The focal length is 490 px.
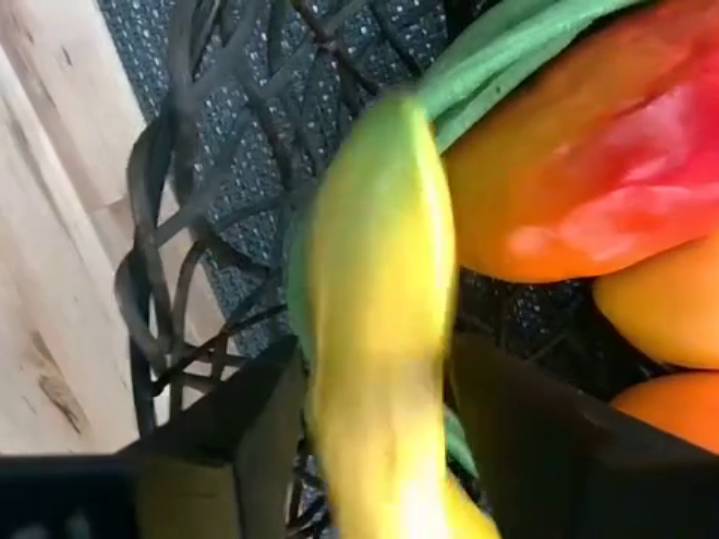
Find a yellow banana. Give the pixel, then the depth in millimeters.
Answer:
[375,270], 98 millimeters

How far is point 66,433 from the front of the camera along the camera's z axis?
8.53 inches

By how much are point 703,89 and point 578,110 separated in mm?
26

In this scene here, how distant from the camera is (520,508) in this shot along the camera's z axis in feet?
0.25

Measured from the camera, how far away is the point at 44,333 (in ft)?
0.67

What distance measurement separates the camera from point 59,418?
21.5cm

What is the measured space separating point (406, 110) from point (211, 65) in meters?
0.11

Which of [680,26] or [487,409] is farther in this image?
[680,26]

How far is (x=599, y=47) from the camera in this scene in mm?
126

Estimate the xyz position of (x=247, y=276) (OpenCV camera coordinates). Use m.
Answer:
(-0.047, 0.003, 0.203)

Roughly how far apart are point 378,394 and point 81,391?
6.86 inches

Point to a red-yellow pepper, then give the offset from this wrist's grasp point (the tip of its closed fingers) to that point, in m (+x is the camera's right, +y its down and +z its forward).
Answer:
[658, 135], offset (0.066, -0.051, 0.010)

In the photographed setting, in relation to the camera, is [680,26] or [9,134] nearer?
[680,26]

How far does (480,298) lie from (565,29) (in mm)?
107

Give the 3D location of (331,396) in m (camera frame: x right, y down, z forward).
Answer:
(-0.006, 0.026, 0.101)

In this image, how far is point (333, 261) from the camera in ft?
0.33

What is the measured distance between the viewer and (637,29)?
123 millimetres

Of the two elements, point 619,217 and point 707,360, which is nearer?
point 619,217

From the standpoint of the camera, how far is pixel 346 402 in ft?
0.33
